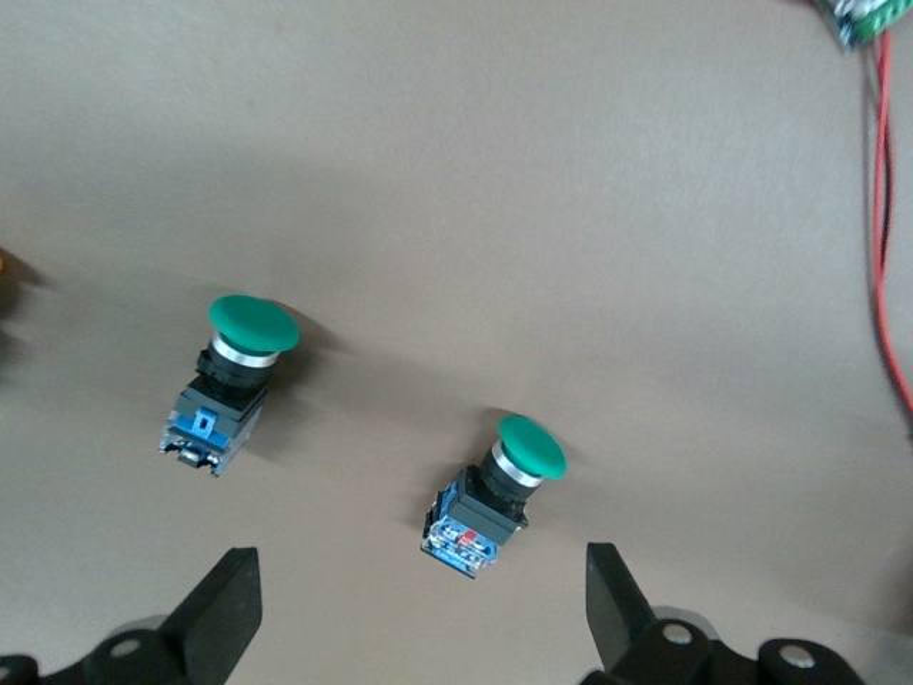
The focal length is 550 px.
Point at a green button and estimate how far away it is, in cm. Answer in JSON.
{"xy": [251, 324], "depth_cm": 23.5}
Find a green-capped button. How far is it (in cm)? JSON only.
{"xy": [531, 448], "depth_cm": 25.6}
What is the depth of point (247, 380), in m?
0.24
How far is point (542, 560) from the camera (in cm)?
30.5
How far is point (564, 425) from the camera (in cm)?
28.0
